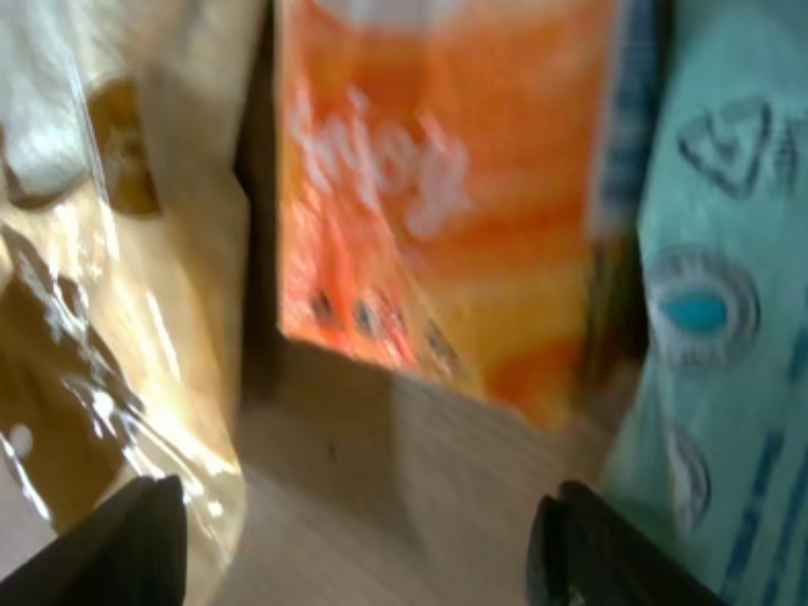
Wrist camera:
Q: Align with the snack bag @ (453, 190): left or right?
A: right
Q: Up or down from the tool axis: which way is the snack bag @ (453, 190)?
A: up
